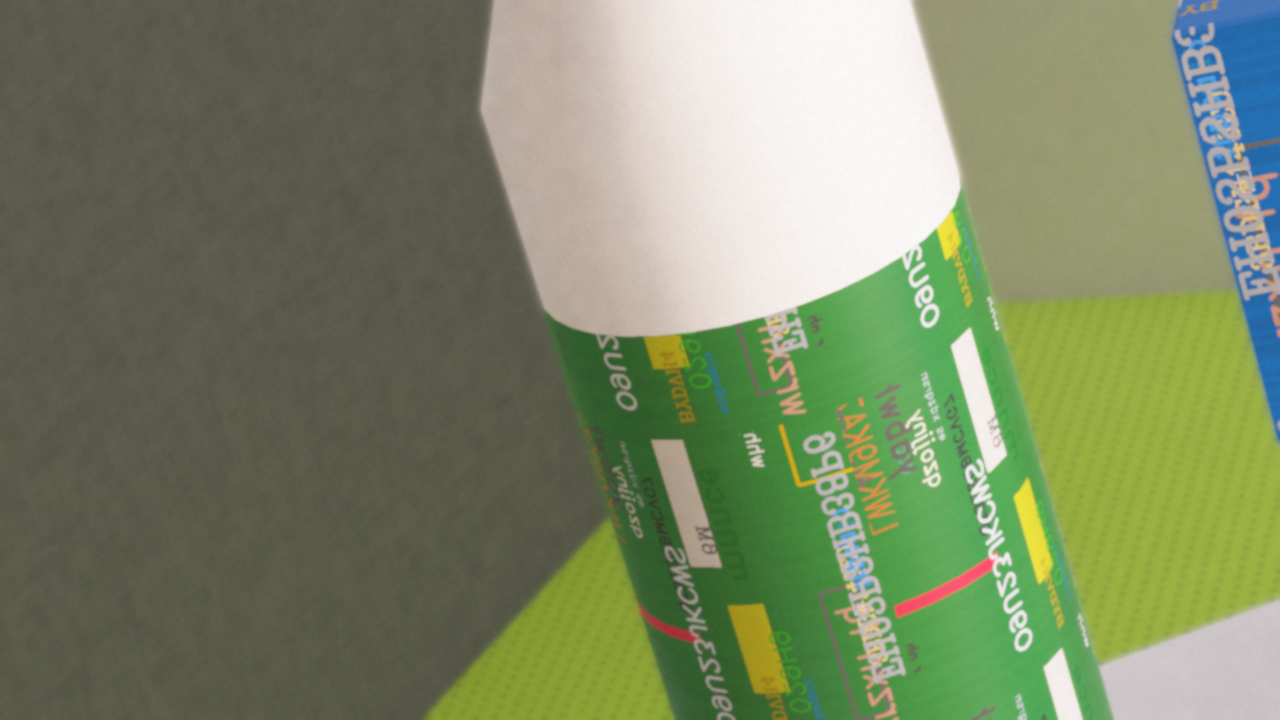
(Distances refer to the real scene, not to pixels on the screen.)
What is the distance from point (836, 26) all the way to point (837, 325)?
5.1cm

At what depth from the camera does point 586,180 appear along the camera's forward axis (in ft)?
3.002

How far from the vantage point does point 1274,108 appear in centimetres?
88.7

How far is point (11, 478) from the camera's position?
4051mm

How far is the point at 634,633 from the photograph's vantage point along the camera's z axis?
14.878 ft

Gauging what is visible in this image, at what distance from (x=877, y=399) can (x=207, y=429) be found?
3.357 metres

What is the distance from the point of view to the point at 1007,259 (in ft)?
16.137

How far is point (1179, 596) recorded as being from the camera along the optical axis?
4315 millimetres

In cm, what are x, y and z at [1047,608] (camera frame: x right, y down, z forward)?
(7.1, 4.4, 96.1)

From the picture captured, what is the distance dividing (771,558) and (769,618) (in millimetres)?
12

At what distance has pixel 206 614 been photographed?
425.1cm

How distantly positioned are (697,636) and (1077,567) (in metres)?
3.478

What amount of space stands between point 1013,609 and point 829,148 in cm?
9.5

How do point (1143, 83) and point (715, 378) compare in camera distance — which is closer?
point (715, 378)

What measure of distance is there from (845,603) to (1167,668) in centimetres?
17.0

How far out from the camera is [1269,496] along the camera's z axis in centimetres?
443.1

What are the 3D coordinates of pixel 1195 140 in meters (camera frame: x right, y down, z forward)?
(0.483, -0.191, 4.767)

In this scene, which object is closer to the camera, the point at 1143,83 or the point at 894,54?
the point at 894,54

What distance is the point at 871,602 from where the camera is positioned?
93.9cm

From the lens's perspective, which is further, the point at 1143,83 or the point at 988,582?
the point at 1143,83

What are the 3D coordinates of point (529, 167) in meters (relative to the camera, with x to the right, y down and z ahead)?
(-0.019, -0.032, 0.924)
